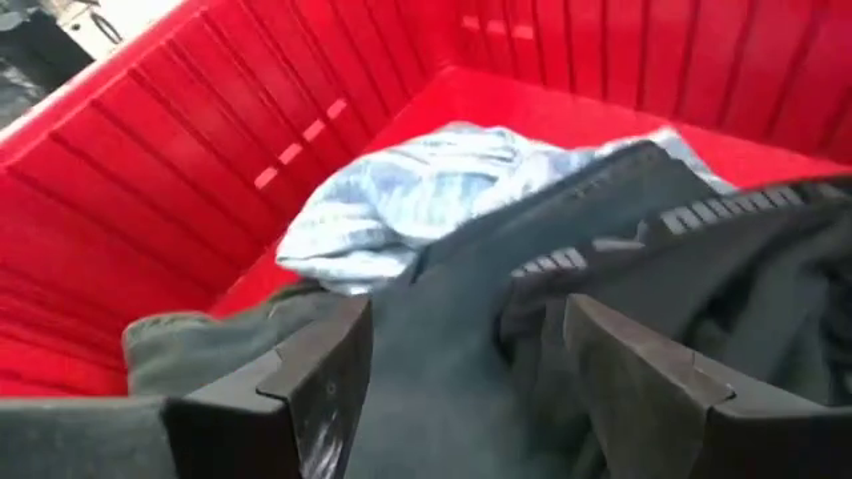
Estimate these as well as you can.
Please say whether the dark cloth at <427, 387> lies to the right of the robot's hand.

No

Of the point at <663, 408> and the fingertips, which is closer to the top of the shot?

The fingertips

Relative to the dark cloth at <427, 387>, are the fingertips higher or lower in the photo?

Higher

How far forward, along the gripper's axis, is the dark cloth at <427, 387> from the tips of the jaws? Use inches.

3.7 in

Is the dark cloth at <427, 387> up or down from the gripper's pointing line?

Down

